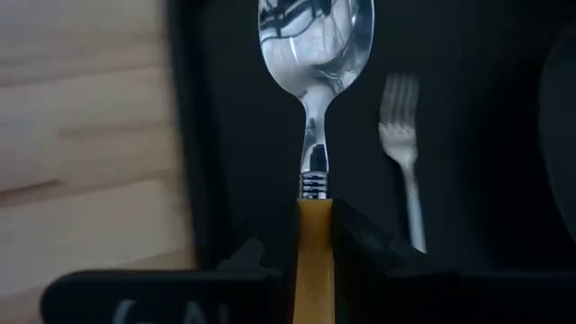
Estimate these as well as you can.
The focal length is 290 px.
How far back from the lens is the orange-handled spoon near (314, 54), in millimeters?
109 mm

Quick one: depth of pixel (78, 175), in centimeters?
15.7 cm

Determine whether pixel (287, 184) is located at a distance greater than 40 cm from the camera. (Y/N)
N

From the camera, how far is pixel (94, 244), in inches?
5.9 in

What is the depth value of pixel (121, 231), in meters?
0.153 m

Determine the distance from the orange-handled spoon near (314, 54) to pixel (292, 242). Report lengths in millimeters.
72 mm

